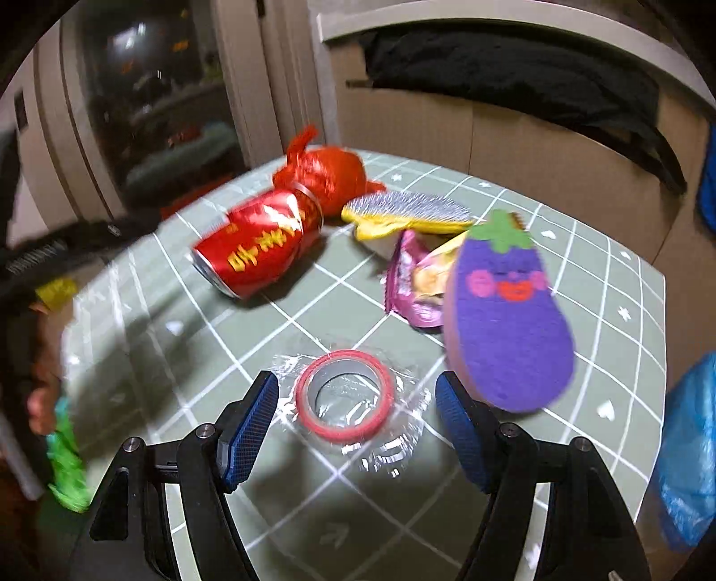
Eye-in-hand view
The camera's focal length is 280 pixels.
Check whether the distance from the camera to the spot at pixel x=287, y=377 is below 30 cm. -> yes
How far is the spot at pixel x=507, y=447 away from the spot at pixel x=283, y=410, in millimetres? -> Estimated: 121 mm.
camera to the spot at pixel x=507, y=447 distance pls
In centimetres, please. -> The depth is 6.5 cm.
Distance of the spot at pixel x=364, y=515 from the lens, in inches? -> Its depth is about 4.1 in.
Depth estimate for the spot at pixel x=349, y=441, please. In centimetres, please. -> 12.8 cm or so.
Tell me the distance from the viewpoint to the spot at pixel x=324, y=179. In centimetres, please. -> Approximately 23.3 cm.
